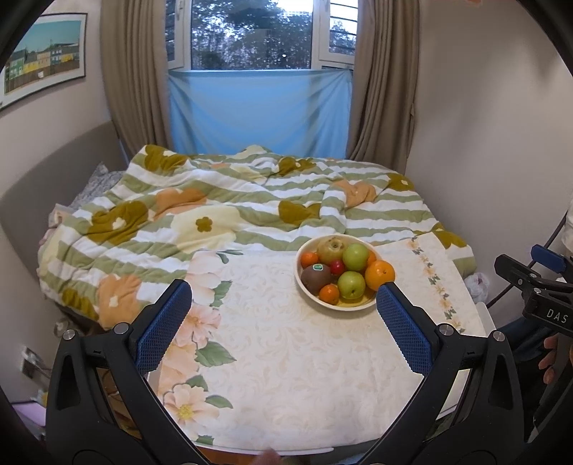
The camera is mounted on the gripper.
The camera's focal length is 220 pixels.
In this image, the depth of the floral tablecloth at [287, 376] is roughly twenty-eight centimetres.
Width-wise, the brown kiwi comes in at six centimetres.
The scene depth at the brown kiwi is thirty-nine centimetres.
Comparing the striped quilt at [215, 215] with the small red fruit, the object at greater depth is the striped quilt.
